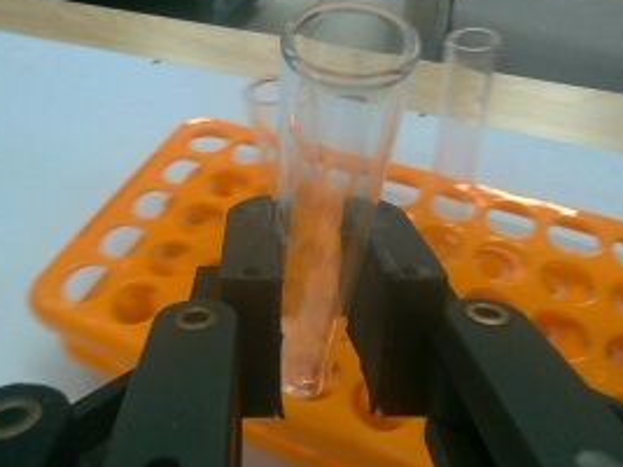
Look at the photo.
Does the test tube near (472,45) come in wider than 3 cm? Yes or no? No
Which way does the test tube need to move, left or right, to be horizontally centred in the photo? Left
